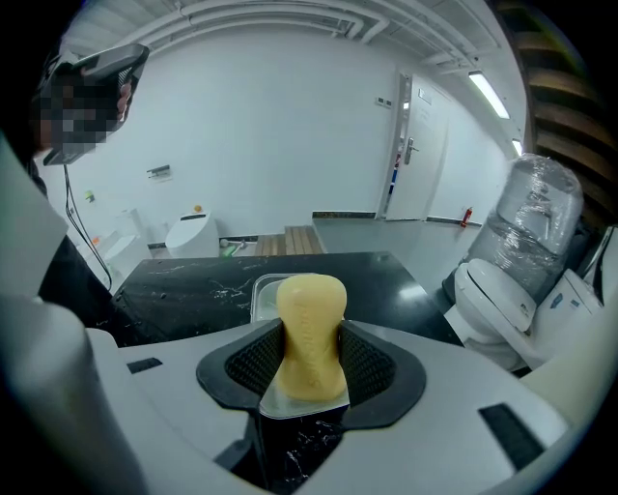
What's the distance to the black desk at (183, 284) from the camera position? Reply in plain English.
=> The estimated depth of the black desk at (183, 284) from the camera is 17 centimeters.
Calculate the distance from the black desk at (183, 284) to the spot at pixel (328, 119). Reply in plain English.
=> The real-world distance between the black desk at (183, 284) and the spot at pixel (328, 119) is approximately 180 centimeters.
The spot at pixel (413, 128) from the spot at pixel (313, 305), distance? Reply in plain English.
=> The straight-line distance between the spot at pixel (413, 128) and the spot at pixel (313, 305) is 228 centimeters.
